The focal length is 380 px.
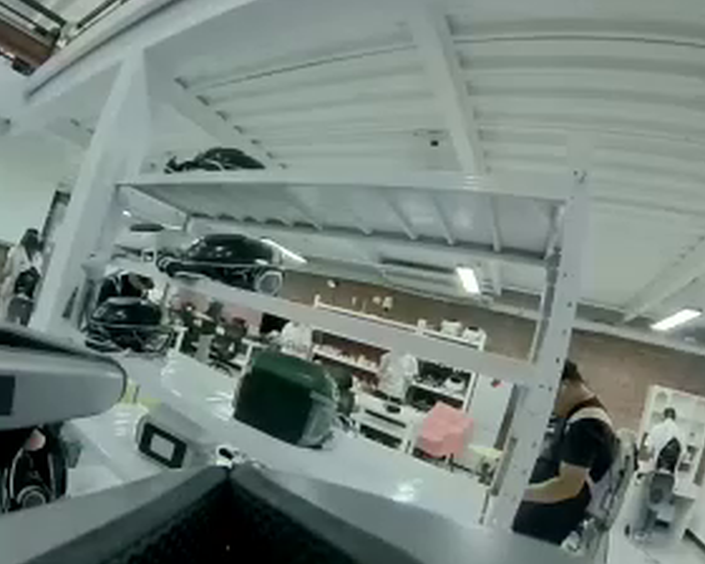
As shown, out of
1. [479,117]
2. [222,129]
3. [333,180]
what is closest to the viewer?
[333,180]

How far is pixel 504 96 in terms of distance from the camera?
2038 millimetres

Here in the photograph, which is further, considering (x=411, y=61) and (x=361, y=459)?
(x=411, y=61)

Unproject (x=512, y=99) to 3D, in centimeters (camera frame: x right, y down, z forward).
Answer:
(91.9, -98.4, 204.1)

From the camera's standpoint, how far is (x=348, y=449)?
124.5 cm

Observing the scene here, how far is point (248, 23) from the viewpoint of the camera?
150.1 centimetres

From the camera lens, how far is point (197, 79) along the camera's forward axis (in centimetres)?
232.2

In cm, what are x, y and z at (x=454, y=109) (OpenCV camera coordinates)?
(55.7, -88.0, 194.8)

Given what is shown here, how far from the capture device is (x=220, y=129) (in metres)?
2.877

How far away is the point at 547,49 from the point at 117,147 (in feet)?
7.135

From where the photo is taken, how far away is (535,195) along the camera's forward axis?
2.763 feet

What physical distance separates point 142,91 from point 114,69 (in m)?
0.413

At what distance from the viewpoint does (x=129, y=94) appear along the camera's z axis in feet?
5.569

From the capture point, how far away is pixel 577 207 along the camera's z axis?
0.840 meters

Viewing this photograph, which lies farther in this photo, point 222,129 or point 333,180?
point 222,129

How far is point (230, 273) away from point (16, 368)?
118.2 centimetres

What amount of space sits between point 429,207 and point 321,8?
3.178ft
